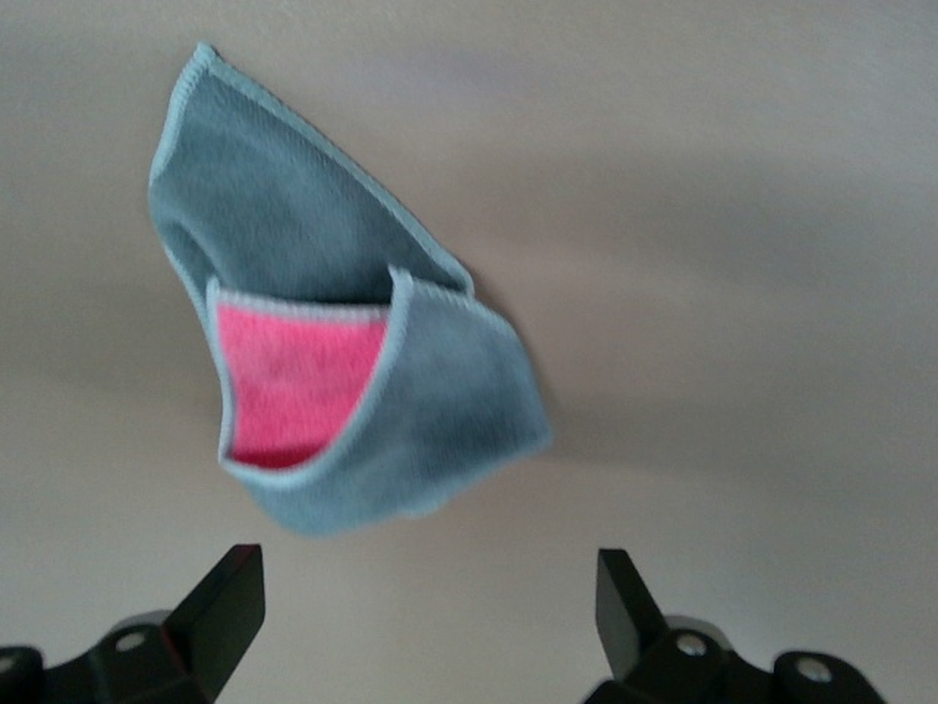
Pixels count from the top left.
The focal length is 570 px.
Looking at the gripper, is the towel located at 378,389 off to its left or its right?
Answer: left
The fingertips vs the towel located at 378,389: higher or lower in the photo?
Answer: Lower.
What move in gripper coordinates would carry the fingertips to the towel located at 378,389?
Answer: Left 2.1 cm; up 4.4 cm; forward 3.5 cm.
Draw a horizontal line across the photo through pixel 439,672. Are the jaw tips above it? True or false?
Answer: True.
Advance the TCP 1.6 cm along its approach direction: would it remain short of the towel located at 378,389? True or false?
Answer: True.
